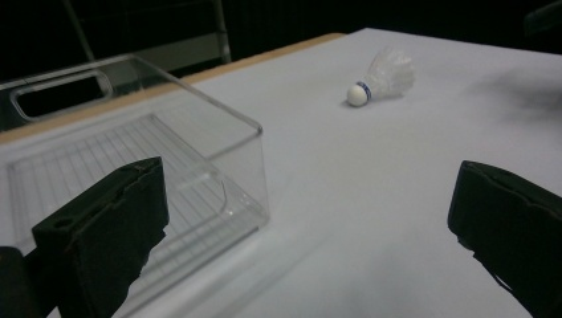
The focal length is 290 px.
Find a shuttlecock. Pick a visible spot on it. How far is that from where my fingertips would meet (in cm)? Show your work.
Where the fingertips would meet: pixel (305, 178), depth ≈ 11.4 cm
Shuttlecock: pixel (383, 78), depth ≈ 34.5 cm
Ahead = object depth - fingertip depth = 34.5 - 11.4 = 23.1 cm
Right of the fingertips ≈ 11.4 cm
Down from the fingertips ≈ -10.4 cm
Straight-line distance = sqrt(ahead^2 + right^2 + down^2) = sqrt(23.1^2 + 11.4^2 + (-10.4)^2) = 27.8 cm
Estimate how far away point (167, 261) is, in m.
0.179
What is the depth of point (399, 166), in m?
0.260
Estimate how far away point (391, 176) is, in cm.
24.8
